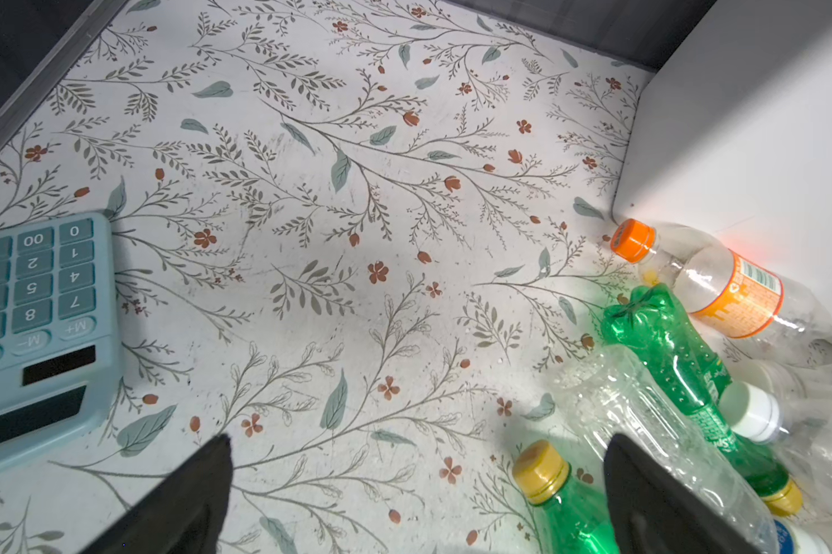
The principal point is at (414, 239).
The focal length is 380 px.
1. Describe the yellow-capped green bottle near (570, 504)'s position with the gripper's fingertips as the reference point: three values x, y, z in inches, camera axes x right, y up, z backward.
(3.5, -3.5, -4.7)
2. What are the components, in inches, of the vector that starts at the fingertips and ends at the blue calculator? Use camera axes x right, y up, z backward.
(-8.9, -0.1, -4.3)
